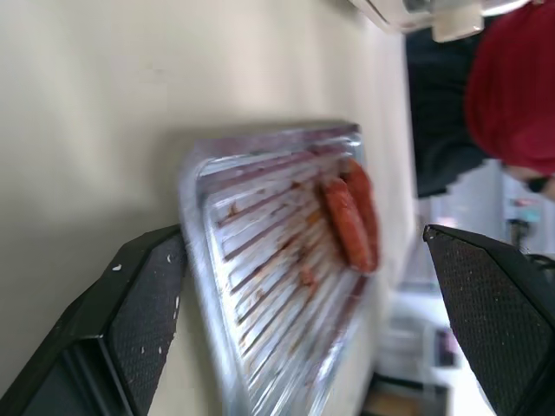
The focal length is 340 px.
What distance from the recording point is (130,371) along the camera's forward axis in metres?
0.062

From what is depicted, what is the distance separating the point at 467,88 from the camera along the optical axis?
2.648 feet

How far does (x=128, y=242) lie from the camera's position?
0.271 feet

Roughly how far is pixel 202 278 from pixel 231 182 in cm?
4.0

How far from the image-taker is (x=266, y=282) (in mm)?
145

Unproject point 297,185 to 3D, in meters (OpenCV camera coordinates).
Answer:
(0.010, -0.012, 0.175)

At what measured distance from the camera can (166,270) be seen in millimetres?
80

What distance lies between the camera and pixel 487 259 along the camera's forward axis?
72mm

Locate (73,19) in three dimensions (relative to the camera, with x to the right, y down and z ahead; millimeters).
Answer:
(-48, -44, 78)

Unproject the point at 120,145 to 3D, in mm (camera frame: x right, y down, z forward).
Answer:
(-40, -16, 87)

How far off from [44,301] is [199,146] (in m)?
0.057

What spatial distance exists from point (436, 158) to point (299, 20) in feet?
2.454

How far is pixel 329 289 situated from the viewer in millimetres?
206

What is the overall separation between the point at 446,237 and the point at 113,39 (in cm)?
10.2

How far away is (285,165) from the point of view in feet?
0.536

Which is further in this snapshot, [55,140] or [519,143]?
[519,143]

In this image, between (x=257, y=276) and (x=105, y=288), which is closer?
(x=105, y=288)

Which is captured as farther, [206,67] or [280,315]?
[280,315]

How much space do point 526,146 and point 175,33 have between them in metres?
0.866

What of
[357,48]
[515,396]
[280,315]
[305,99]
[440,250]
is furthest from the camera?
[357,48]

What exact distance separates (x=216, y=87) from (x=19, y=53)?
6.5 cm

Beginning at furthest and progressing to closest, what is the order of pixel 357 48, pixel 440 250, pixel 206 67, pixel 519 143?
1. pixel 519 143
2. pixel 357 48
3. pixel 206 67
4. pixel 440 250

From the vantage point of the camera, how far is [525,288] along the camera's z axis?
6.2 centimetres
